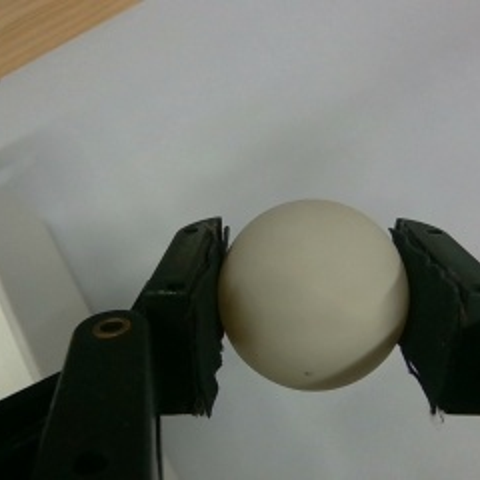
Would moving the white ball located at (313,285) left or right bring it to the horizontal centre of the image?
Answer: left
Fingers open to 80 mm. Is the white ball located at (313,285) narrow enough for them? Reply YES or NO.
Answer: YES
